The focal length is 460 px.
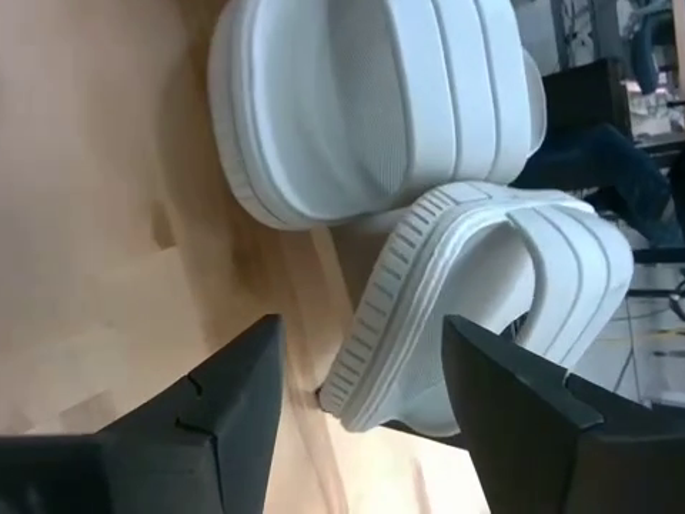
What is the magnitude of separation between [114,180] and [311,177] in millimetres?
78

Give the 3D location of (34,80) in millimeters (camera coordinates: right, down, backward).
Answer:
(-109, -62, -159)

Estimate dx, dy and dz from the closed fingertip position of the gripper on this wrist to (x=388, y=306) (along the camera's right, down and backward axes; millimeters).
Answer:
(6, -3, -28)

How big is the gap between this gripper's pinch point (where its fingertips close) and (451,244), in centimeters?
4.1

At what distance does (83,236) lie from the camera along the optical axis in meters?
0.169

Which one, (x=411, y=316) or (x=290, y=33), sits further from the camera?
(x=290, y=33)

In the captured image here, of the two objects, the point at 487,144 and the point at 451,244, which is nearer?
the point at 451,244

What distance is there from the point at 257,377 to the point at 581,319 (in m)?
0.139

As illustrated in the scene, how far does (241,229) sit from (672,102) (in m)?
2.927

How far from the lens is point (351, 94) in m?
0.173

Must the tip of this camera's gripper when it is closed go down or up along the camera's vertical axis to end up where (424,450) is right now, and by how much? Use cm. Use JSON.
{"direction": "down", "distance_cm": 12.2}

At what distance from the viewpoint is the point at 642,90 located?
249.9 centimetres

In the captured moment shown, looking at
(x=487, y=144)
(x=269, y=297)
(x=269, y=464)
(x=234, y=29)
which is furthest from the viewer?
(x=269, y=297)

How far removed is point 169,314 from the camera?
19.3 cm

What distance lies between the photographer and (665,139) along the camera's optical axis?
2.486m

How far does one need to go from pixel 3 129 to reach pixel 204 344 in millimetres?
111

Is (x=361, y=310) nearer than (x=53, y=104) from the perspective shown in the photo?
Yes

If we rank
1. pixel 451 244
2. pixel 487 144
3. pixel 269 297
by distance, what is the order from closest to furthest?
pixel 451 244, pixel 487 144, pixel 269 297

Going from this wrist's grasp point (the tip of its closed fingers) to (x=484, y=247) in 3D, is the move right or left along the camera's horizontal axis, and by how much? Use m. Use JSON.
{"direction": "right", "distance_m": 0.038}

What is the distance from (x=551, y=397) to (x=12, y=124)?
0.587 ft

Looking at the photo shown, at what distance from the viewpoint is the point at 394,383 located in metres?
0.144

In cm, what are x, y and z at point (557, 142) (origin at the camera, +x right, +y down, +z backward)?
(107.6, -57.7, -234.7)

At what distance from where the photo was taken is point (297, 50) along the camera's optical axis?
6.70 inches

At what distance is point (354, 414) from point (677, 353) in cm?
545.9

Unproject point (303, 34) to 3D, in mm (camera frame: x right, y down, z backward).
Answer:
(-15, -82, -170)

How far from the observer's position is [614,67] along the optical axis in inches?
85.92

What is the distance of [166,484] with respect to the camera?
45 millimetres
